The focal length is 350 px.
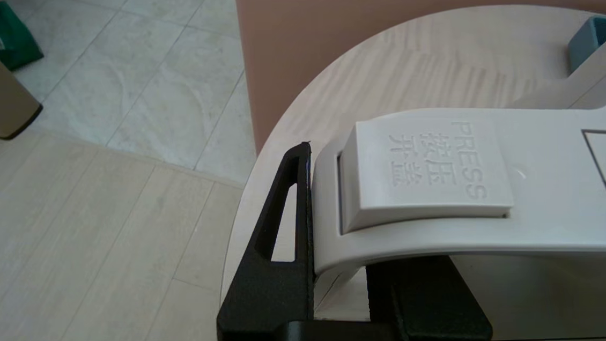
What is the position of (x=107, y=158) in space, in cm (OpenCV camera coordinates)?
(-63.2, -3.8, 113.5)

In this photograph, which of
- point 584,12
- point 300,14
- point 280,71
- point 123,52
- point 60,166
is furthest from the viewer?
point 123,52

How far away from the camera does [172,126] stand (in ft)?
3.942

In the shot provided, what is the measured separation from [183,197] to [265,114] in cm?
47.8

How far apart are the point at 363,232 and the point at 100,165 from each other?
123.5cm

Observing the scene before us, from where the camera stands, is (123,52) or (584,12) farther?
(123,52)

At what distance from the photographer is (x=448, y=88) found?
319mm

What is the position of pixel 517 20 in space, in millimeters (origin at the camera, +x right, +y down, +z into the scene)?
(231, -162, 373)

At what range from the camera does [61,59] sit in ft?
4.332

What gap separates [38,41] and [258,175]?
155.7 centimetres

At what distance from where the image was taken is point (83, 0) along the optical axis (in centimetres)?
147.2

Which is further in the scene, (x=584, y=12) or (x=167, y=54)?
(x=167, y=54)

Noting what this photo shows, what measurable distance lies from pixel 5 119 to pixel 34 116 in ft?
0.302

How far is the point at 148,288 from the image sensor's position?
0.957m

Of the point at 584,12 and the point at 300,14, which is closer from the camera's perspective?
the point at 584,12

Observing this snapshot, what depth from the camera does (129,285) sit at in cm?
95.8

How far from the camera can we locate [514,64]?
343 millimetres

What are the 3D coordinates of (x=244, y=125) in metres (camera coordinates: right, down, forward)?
(-0.202, -0.156, 1.218)

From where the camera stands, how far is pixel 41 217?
40.85 inches

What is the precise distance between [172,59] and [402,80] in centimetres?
123.3

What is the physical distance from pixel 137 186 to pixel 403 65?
990mm

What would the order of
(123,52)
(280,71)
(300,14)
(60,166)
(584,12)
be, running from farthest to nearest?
(123,52) → (60,166) → (280,71) → (300,14) → (584,12)

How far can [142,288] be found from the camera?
3.138ft
